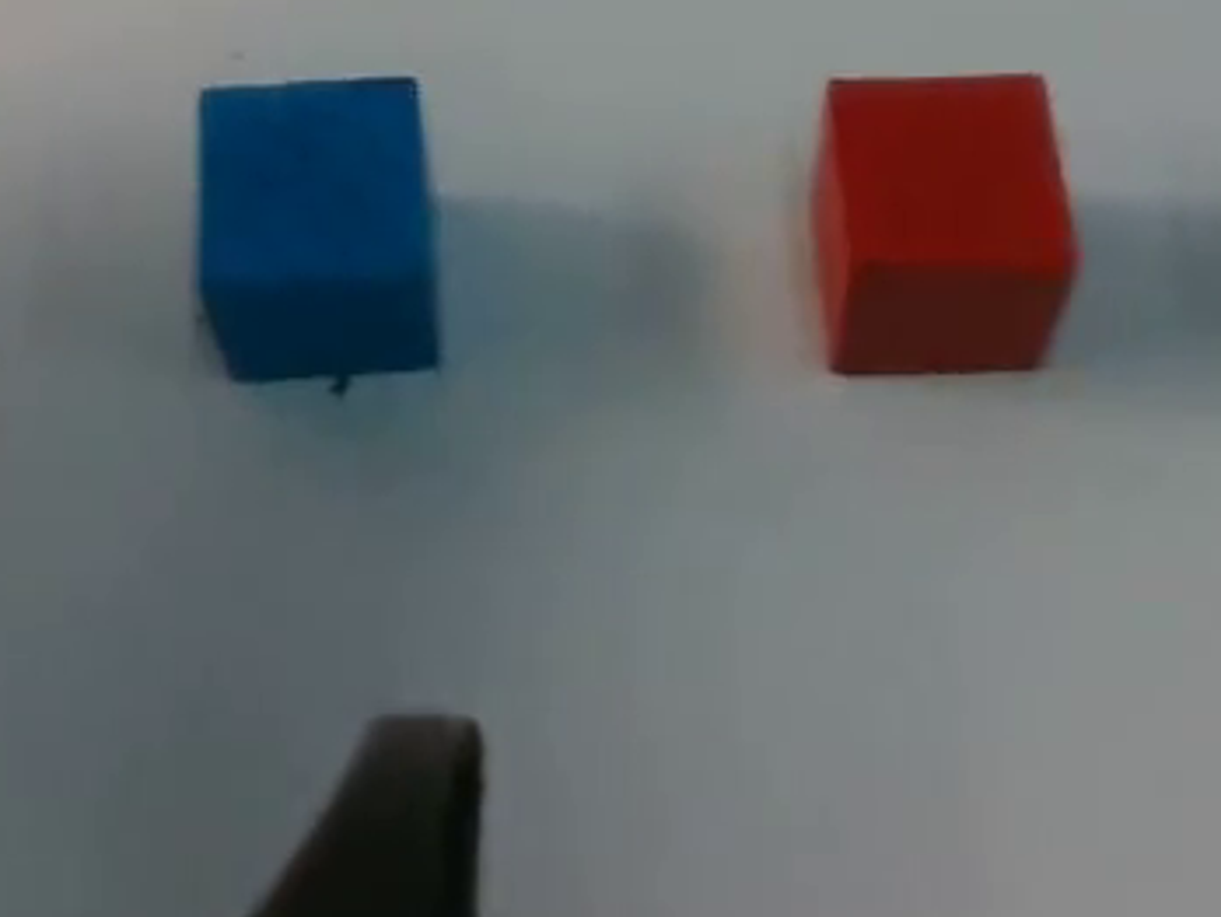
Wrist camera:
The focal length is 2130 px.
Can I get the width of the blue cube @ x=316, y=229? 0.050 m
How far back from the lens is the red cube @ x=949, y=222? 0.450 m
